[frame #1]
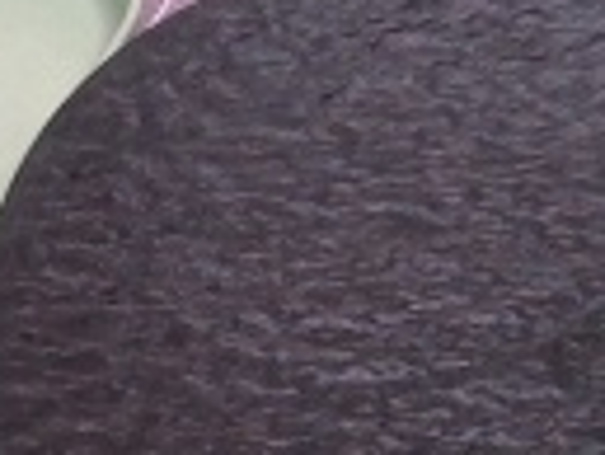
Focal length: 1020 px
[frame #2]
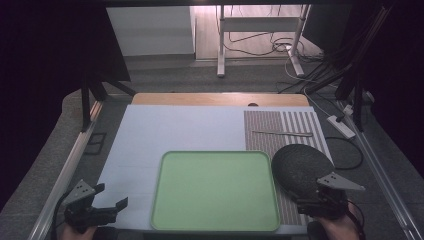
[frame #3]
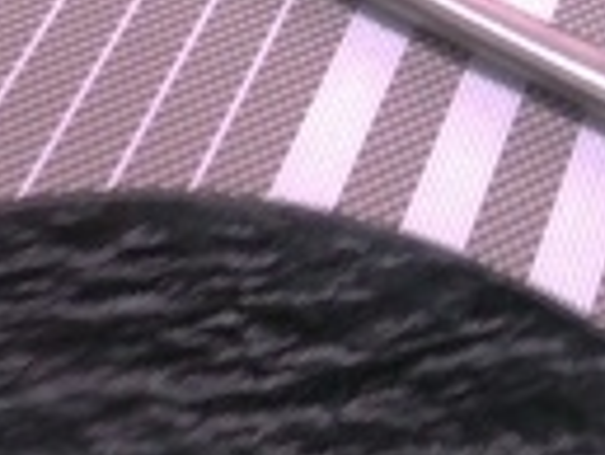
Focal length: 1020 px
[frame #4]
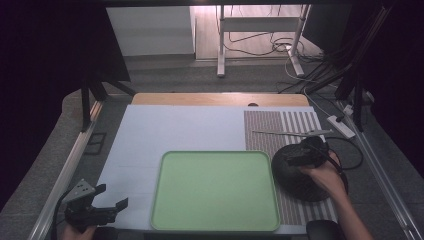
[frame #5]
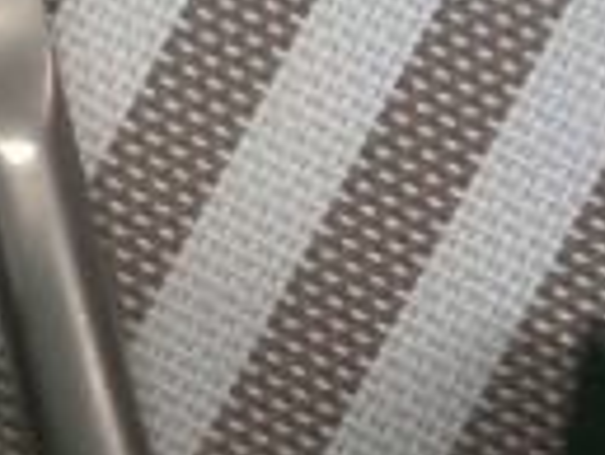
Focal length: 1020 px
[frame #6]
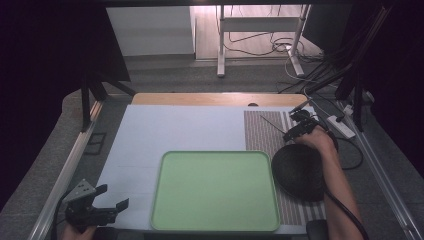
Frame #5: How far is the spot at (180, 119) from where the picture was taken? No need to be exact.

Approximately 10 centimetres.

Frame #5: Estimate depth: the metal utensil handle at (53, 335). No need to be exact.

Approximately 9 centimetres.

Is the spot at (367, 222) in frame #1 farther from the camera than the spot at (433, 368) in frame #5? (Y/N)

Y.

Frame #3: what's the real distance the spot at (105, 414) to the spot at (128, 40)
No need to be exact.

Approximately 8 centimetres.

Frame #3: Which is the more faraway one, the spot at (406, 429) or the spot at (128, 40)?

The spot at (128, 40).

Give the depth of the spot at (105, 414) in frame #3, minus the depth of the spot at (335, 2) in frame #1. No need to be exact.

-11 centimetres.

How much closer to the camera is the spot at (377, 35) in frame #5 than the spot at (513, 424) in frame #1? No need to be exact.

9 centimetres.

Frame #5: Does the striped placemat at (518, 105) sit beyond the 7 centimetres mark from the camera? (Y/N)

Y.

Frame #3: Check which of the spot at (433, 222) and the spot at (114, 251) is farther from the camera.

The spot at (433, 222).

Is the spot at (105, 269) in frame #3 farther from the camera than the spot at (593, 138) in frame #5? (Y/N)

Y.

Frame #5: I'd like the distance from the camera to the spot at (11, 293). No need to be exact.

Approximately 10 centimetres.

